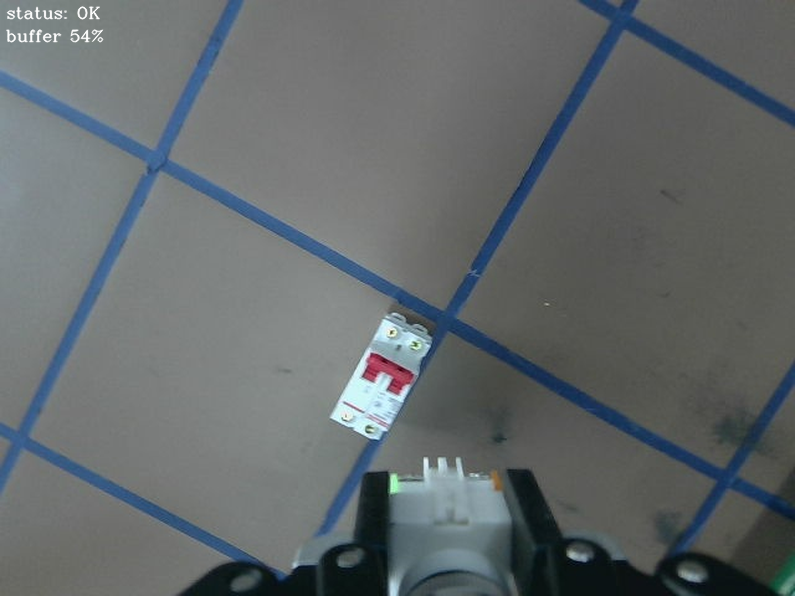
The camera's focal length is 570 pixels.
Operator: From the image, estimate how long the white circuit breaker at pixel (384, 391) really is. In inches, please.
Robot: about 3.2 inches
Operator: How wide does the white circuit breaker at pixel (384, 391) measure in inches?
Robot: about 1.4 inches
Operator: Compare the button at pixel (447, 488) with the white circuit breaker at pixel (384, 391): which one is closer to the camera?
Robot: the button
